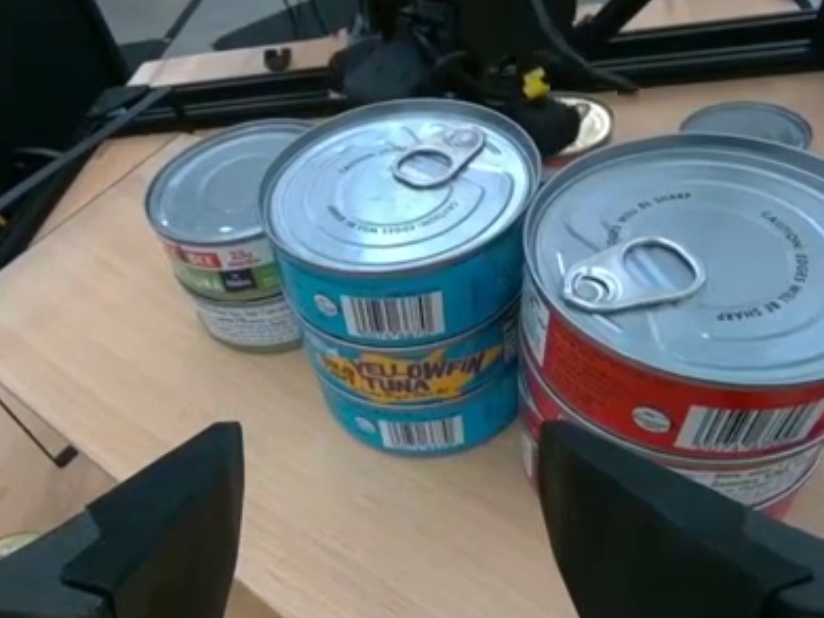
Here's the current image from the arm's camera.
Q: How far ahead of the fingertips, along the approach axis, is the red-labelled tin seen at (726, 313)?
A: Roughly 5.2 centimeters
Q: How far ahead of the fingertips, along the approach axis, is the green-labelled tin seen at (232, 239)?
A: Roughly 15.6 centimeters
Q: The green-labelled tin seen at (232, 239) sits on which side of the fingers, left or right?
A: Left
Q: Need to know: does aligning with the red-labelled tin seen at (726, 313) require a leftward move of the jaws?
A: No
